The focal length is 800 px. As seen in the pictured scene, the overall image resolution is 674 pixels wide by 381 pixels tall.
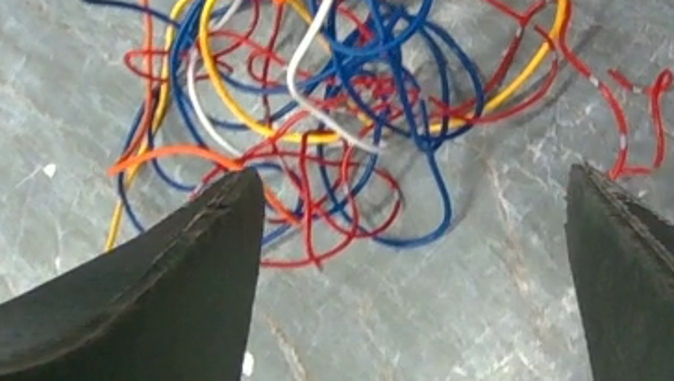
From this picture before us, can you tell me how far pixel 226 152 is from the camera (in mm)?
263

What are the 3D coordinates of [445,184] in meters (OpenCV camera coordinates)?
(0.032, -0.002, 0.230)

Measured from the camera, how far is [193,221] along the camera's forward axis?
11.8 cm

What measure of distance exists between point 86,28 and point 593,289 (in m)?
0.21

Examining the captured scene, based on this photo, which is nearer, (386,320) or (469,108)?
(469,108)

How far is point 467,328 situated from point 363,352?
0.03 meters

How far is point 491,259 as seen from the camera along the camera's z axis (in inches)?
8.95

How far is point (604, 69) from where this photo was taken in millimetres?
206

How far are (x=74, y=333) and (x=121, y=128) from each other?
20.7 cm

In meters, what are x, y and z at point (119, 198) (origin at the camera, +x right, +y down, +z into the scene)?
(-0.073, 0.002, 0.283)

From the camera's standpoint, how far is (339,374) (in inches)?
10.01

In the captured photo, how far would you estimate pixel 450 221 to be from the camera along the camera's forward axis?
231 millimetres

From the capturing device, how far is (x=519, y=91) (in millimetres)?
217

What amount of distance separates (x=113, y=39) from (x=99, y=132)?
0.106 feet

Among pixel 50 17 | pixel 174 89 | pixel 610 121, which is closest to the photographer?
pixel 610 121

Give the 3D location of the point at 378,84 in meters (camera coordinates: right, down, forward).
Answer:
(0.012, -0.031, 0.230)

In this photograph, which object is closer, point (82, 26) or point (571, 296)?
point (571, 296)

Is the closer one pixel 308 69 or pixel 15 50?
pixel 308 69

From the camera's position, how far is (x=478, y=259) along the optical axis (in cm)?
22.9

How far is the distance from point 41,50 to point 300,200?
0.374 feet

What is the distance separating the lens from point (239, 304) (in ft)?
0.43

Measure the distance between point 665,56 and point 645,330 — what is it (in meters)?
0.12

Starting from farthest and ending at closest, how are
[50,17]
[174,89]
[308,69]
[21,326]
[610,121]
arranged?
1. [50,17]
2. [174,89]
3. [308,69]
4. [610,121]
5. [21,326]
